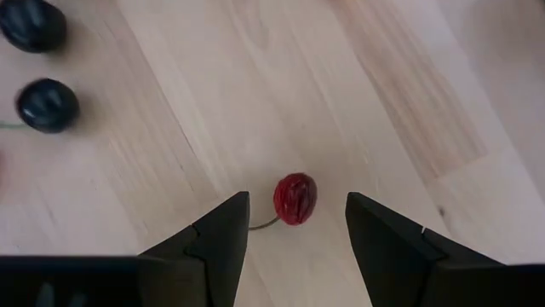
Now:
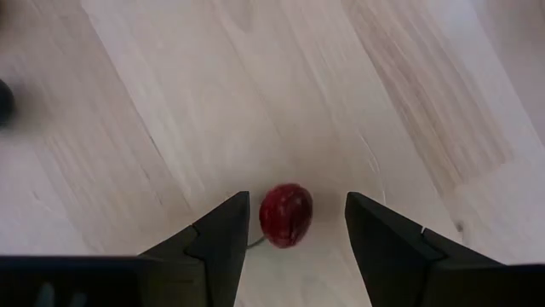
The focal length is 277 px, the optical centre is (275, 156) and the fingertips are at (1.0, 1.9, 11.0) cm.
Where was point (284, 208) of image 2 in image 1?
[293, 192]
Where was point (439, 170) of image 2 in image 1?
[424, 163]
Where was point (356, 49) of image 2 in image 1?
[353, 63]
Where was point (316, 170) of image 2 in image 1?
[319, 162]
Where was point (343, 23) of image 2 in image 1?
[342, 43]
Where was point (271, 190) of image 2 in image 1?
[282, 178]
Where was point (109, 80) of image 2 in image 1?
[151, 88]
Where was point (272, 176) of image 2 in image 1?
[283, 166]
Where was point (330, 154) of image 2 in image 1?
[331, 149]
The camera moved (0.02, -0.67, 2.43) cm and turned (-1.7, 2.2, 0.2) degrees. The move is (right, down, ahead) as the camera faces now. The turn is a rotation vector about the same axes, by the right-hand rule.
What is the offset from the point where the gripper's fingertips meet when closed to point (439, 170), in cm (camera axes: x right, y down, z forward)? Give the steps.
Match in image 1: (424, 163)
Lens distortion: small
Without the rotation = (424, 163) rotated by (1.7, -2.2, -0.2) degrees = (411, 154)
Parallax in x = 411 - 439 = -28 px
Pixels from centre = 411 - 275 = 136 px
Depth = (focal length * move right - pixels from centre * move ahead) / parallax = (277 * 0.02 - 136 * 2.43) / (-28) = (5.54 - 330.48) / (-28) = -324.94 / (-28) = 11.6 cm
Right of the camera = (x - centre x) * depth / focal length = (439 - 275) * 11.6 / 277 = 6.9 cm
Down from the camera = (y - centre y) * depth / focal length = (170 - 156) * 11.6 / 277 = 0.6 cm
Offset = (right, down, depth) - fingertips = (6.9, 0.6, 11.6) - (1.0, 1.9, 11.0) = (5.9, -1.3, 0.6) cm
Between the fingers? no
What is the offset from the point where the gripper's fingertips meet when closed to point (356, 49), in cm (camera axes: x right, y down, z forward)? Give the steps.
Match in image 1: (353, 63)
Lens distortion: small
Without the rotation = (353, 63) rotated by (1.7, -2.2, -0.2) degrees = (342, 54)
Parallax in x = 342 - 356 = -14 px
Pixels from centre = 342 - 275 = 67 px
Depth = (focal length * move right - pixels from centre * move ahead) / parallax = (277 * 0.02 - 67 * 2.43) / (-14) = (5.54 - 162.81) / (-14) = -157.27 / (-14) = 11.2 cm
Right of the camera = (x - centre x) * depth / focal length = (356 - 275) * 11.2 / 277 = 3.3 cm
Down from the camera = (y - centre y) * depth / focal length = (49 - 156) * 11.2 / 277 = -4.3 cm
Offset = (right, down, depth) - fingertips = (3.3, -4.3, 11.2) - (1.0, 1.9, 11.0) = (2.3, -6.2, 0.2) cm
Between the fingers? no
